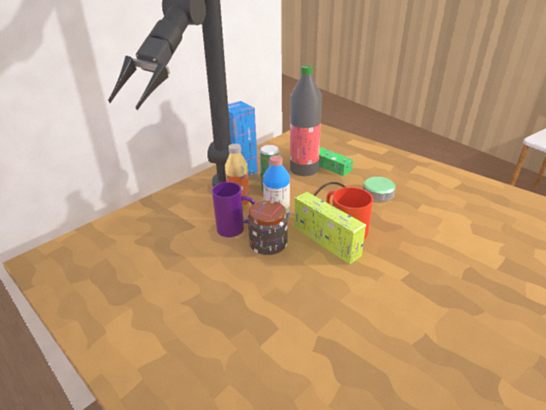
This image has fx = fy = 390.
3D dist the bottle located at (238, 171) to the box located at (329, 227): 0.272 meters
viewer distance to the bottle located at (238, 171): 0.980 meters
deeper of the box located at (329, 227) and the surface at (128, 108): the surface at (128, 108)
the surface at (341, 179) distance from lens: 1.169 meters
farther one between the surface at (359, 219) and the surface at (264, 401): the surface at (359, 219)
